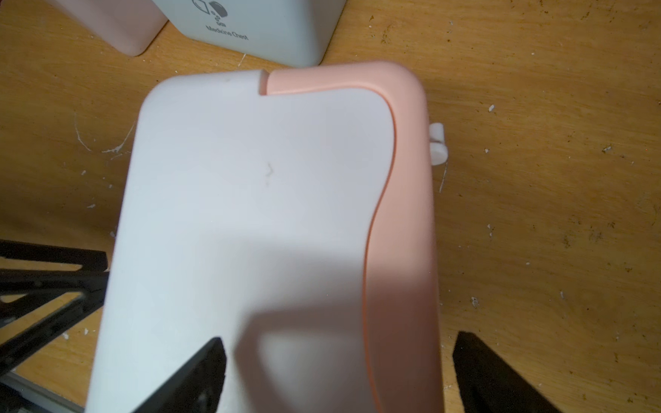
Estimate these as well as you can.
As far as I can tell, the surface at (611, 216) is 0.22 meters from the camera.
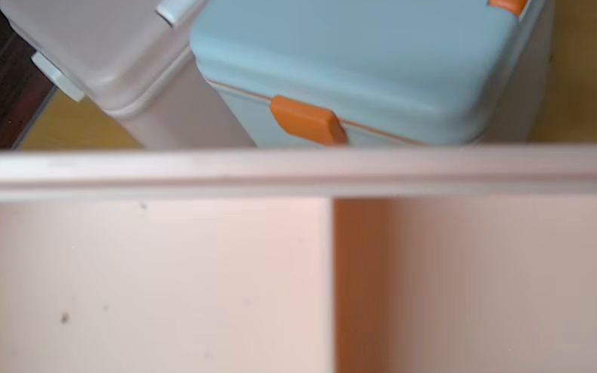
As far as I can tell, the surface at (169, 45) is 0.38 meters from the camera.
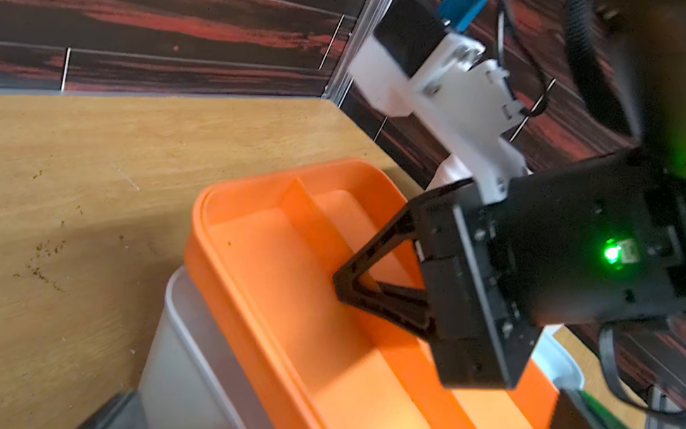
As far as I can tell, the surface at (62, 207) is 0.39 meters from the camera.
